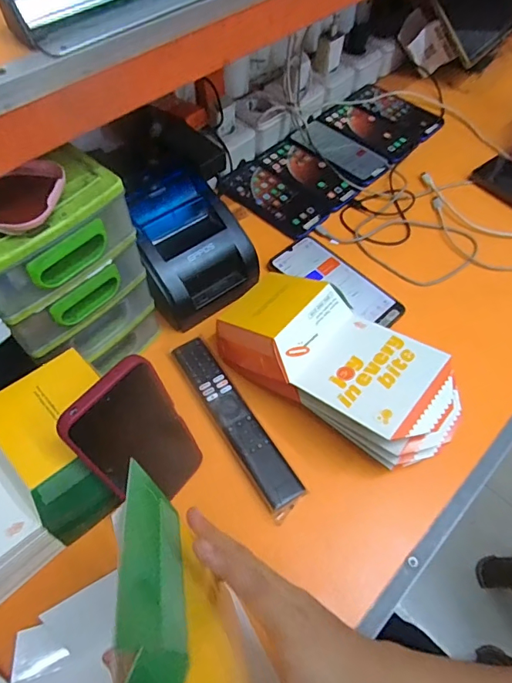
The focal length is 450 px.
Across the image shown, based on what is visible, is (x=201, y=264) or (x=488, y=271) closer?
(x=201, y=264)

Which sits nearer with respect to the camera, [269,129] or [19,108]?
[19,108]

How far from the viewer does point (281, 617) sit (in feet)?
0.769

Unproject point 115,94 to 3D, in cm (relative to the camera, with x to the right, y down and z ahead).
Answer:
(-9.5, -16.8, 30.5)

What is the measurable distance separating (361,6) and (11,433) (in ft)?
2.695

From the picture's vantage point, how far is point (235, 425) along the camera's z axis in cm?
45.5

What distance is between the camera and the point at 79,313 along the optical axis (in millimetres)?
395

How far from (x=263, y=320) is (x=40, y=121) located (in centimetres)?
24.2

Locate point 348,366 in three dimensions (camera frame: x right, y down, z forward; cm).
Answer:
(8.7, 2.4, 42.6)

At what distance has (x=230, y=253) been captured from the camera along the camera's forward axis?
20.11 inches

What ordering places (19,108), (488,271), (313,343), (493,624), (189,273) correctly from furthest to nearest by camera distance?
(493,624) > (488,271) > (189,273) > (313,343) > (19,108)

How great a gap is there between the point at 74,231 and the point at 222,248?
19.9 cm

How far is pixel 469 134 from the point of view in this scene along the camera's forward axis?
0.699 metres

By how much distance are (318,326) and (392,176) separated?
1.081ft

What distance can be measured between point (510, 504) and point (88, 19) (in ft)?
4.848

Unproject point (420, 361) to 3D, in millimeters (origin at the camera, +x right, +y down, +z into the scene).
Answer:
(150, 19, 411)

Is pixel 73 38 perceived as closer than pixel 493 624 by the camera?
Yes

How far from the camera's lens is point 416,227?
1.987 feet

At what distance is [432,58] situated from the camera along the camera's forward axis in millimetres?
728

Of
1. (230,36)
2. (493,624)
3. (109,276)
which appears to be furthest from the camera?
(493,624)

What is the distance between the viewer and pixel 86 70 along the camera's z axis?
0.281 meters

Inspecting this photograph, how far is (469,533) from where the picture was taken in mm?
1245

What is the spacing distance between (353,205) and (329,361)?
0.949ft
